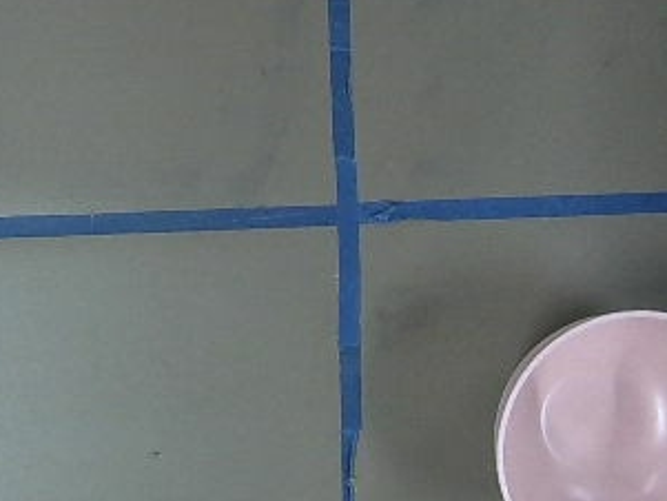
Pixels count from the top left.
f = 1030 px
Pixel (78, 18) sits 0.458 m from the camera.
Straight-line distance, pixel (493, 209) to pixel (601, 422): 0.113 m.
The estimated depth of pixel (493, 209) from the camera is 0.483 m.
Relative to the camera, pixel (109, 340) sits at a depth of 0.471 m.
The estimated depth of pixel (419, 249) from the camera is 0.481 m.
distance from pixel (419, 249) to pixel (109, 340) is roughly 0.150 m
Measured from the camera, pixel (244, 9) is 0.464 m away.
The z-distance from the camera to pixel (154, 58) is 0.462 m.
